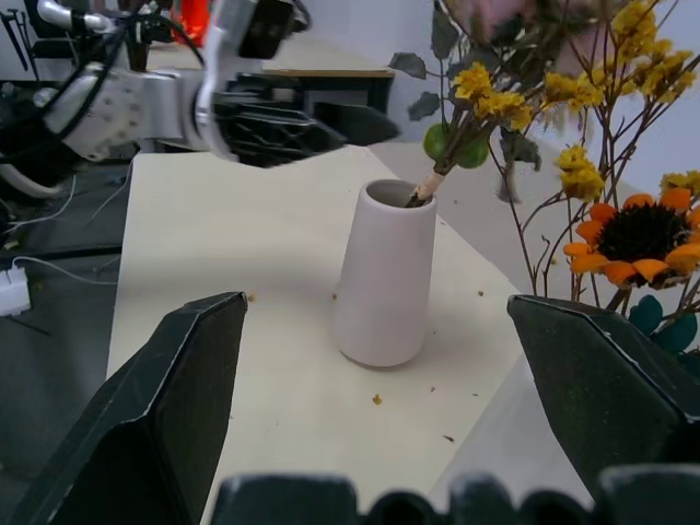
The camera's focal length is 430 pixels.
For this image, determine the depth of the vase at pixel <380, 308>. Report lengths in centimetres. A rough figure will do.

It's 32 cm away.

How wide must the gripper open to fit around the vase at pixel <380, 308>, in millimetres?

68 mm or so.

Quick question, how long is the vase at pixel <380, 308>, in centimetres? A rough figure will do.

close to 15 cm

